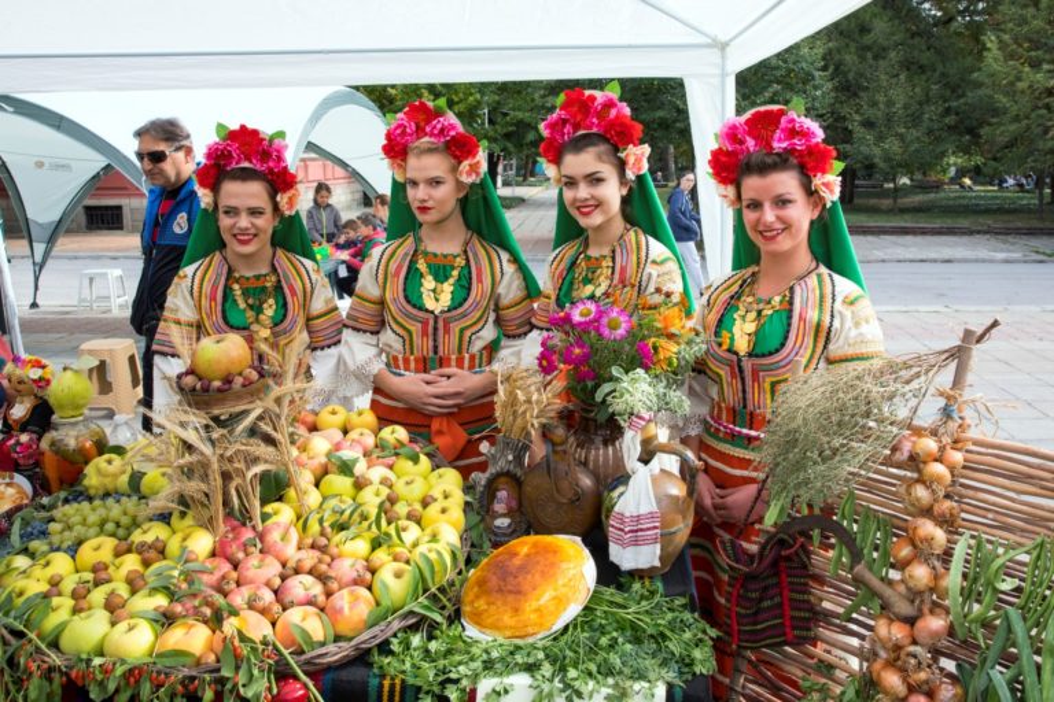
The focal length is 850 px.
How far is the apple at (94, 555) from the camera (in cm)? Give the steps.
Edge pixels: (75, 558), (119, 541)
True span ≈ 11.7 cm
Span in the image = sqrt((119 - 75)^2 + (558 - 541)^2) = 47 px
Depth = focal length * true span / span in the image = 850 * 11.7 / 47 = 211.6 cm
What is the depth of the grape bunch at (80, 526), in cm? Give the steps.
Edge pixels: (9, 537), (150, 513)
True span ≈ 38.2 cm
Span in the image = sqrt((150 - 9)^2 + (537 - 513)^2) = 143 px
Depth = focal length * true span / span in the image = 850 * 38.2 / 143 = 227.1 cm
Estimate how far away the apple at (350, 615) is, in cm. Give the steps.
Edge pixels: (351, 586), (351, 638)
True span ≈ 11.7 cm
Span in the image = 638 - 586 = 52 px
Depth = focal length * true span / span in the image = 850 * 11.7 / 52 = 191.2 cm
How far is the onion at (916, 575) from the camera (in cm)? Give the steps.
Edge pixels: (918, 559), (918, 592)
True span ≈ 6.4 cm
Span in the image = 592 - 559 = 33 px
Depth = focal length * true span / span in the image = 850 * 6.4 / 33 = 164.8 cm
